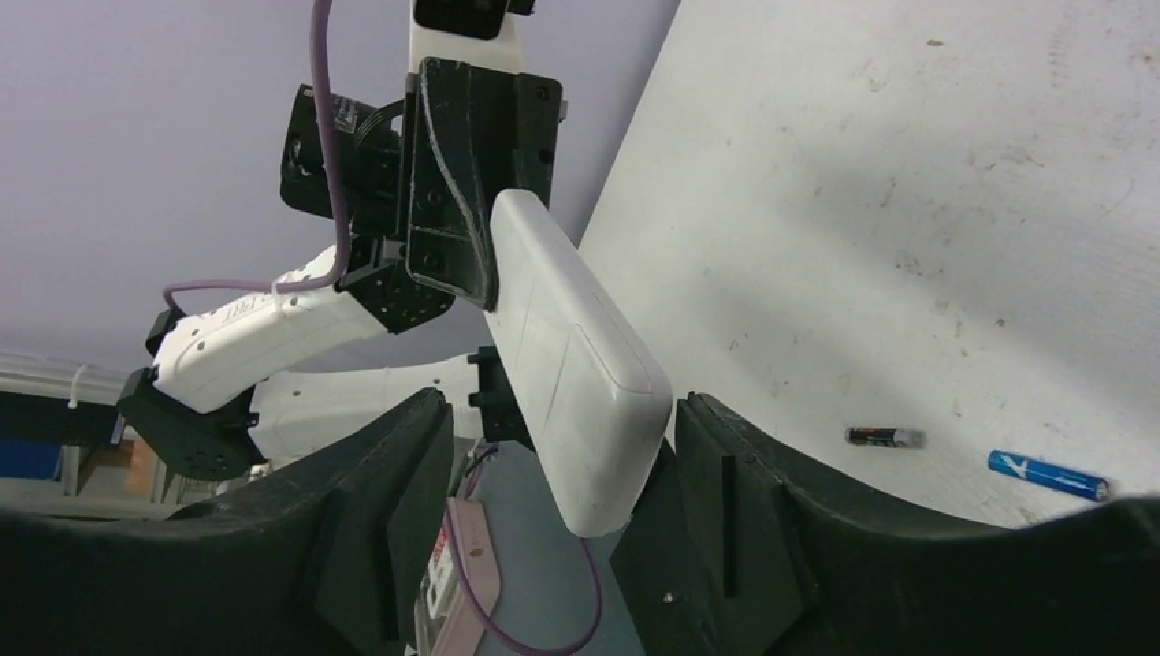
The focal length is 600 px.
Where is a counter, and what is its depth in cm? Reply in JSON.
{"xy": [891, 205], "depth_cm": 36.3}
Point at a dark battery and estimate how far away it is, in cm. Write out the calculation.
Position in the image: (885, 435)
Edges: (845, 434), (923, 440)
Apparent size = √((923 − 845)² + (440 − 434)²) = 78 px
Actual size ≈ 4.1 cm
Depth = focal length × actual size ÷ apparent size = 600 × 4.1 ÷ 78 = 31.5 cm
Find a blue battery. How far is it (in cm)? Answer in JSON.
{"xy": [1045, 473], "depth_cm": 25.2}
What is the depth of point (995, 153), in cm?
31.0
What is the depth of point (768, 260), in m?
0.454
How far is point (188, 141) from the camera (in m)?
0.634
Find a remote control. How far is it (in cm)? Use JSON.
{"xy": [568, 330], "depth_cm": 16.5}
